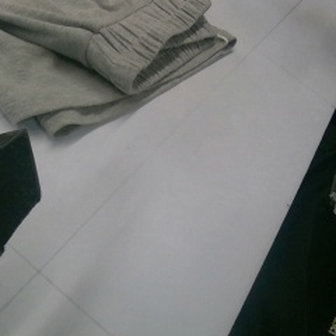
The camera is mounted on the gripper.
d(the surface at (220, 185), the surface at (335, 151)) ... 14.0 centimetres.
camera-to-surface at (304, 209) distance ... 24.3 centimetres.
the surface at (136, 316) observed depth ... 16.9 centimetres.
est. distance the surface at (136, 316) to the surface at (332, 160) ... 22.8 centimetres.
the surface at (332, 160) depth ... 28.7 centimetres.
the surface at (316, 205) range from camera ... 24.8 centimetres.
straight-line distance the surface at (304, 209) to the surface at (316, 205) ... 1.4 centimetres.
